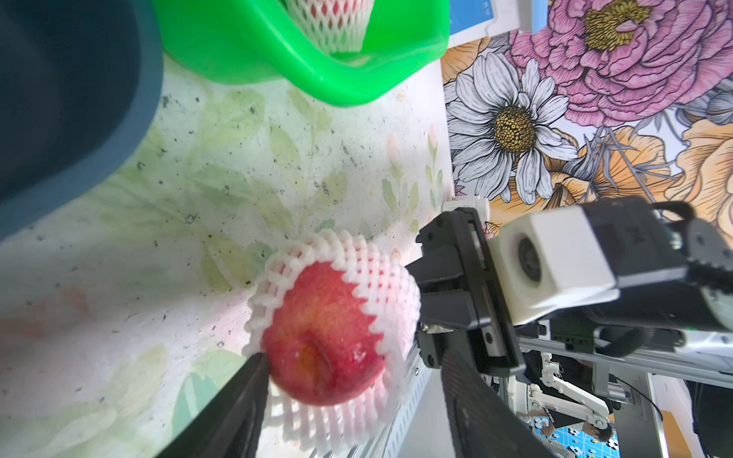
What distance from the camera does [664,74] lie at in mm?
468

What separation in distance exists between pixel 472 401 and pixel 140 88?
0.124 metres

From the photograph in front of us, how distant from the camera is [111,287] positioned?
110mm

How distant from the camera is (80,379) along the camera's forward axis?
10.2 centimetres

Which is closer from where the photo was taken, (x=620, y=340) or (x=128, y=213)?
(x=128, y=213)

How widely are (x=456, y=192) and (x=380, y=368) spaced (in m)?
0.664

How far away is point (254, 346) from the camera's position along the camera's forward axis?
0.326ft

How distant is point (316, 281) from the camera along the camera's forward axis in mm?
102

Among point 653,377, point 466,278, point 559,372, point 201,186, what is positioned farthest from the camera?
point 559,372

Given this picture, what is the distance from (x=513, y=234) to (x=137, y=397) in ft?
0.601

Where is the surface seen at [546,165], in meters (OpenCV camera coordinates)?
(0.407, -0.136, 0.591)

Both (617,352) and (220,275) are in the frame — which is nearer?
(220,275)

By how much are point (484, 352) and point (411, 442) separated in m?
0.278

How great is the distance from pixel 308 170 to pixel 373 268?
131mm

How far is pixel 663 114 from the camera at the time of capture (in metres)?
0.482

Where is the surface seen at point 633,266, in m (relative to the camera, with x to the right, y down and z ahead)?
(0.094, 0.012, 0.094)

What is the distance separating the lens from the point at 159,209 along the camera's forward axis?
12.5 cm

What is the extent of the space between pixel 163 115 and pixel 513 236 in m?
0.178

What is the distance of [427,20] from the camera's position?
8.89 inches

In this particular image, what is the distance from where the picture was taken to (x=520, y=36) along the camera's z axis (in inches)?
21.65

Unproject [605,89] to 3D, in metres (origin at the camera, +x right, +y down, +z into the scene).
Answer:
(0.468, -0.255, 0.509)

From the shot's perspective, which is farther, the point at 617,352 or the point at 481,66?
the point at 481,66

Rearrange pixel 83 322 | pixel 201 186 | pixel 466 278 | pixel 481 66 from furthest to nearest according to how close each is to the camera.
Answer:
pixel 481 66 → pixel 466 278 → pixel 201 186 → pixel 83 322
